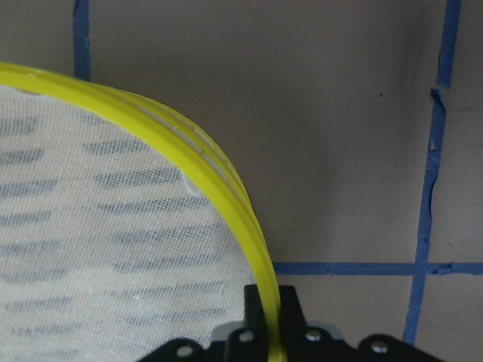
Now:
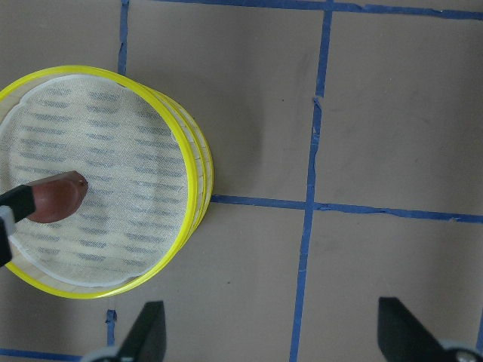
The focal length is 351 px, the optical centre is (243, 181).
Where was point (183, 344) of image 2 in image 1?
out of view
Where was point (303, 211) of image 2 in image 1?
[409, 278]
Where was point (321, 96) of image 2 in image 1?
[446, 86]
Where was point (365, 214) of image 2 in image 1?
out of view
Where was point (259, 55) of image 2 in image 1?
[340, 14]
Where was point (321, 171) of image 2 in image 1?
[440, 213]
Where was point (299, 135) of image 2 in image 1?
[408, 155]
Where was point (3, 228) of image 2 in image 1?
moved
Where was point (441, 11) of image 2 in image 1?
out of view
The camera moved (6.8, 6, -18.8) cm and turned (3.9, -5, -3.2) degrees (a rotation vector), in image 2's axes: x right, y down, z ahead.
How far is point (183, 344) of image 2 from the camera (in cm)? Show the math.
In image 1: out of view, so can't triangulate
Depth by eye ≈ 46.0 cm
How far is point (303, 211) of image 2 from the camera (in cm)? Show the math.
In image 1: (409, 278)
Lens distortion: small
Corrected for the turn = (409, 278) rotated by (-3.9, 5, 3.2) degrees = (446, 320)
Parallax in x = 446 − 303 = 143 px
Pixels from centre = 446 − 243 = 203 px
Depth = (focal length × move right − pixels from centre × move ahead) / parallax = (351 × 6.8 − 203 × (-18.8)) / 143 = (2386.8 − (-3816.4)) / 143 = 6203.2 / 143 = 43.4 cm
